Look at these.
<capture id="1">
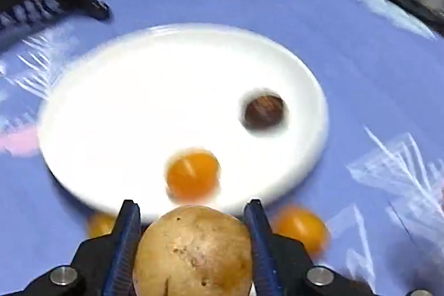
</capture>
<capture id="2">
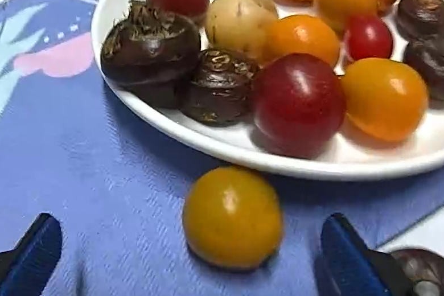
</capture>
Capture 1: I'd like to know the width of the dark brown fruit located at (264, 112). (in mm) 37 mm
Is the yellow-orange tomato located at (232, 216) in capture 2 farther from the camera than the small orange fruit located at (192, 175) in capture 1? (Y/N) N
